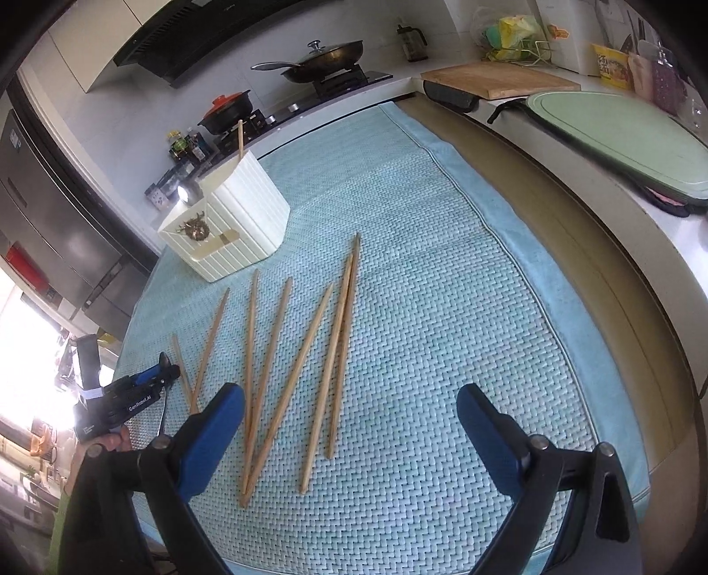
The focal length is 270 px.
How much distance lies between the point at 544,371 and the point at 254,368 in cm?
26.3

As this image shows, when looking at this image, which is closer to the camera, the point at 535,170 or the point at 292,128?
the point at 535,170

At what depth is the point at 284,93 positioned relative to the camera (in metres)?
0.970

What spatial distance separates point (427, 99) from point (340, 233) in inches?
21.43

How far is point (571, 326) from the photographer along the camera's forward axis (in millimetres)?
157

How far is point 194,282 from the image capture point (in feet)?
1.462

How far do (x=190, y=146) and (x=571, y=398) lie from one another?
1526mm

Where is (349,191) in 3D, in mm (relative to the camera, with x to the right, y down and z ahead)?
(0, -169, 376)

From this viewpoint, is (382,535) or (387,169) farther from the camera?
(387,169)

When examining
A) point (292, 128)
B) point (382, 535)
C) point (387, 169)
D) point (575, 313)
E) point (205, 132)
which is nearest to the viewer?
point (382, 535)

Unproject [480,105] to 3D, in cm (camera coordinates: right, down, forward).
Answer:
(20.3, -31.1, 30.0)

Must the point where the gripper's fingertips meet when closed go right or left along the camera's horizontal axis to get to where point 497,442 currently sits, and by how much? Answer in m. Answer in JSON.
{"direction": "right", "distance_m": 0.047}

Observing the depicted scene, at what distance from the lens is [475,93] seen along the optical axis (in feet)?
0.981

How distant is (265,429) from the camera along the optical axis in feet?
0.715

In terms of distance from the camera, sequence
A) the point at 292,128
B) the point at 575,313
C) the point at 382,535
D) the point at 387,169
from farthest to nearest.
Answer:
the point at 292,128 > the point at 387,169 > the point at 575,313 > the point at 382,535

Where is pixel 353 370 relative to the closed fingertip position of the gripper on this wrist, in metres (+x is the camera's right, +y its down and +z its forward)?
(0.002, 0.016, 0.090)

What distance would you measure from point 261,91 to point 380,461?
1.437 m

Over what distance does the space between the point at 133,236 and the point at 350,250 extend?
975 millimetres

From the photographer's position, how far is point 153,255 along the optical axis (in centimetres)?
86.0

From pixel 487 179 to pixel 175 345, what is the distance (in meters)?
0.503

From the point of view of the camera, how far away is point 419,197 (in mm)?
313

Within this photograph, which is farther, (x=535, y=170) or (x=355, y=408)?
(x=535, y=170)

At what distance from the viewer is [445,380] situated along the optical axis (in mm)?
184

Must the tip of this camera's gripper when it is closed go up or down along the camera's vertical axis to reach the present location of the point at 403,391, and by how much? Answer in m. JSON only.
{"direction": "down", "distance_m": 0.026}

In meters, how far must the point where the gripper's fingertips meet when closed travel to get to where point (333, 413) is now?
0.084

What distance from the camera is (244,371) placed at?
0.883 feet

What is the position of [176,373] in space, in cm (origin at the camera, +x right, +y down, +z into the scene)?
(-23.7, 9.2, 31.0)
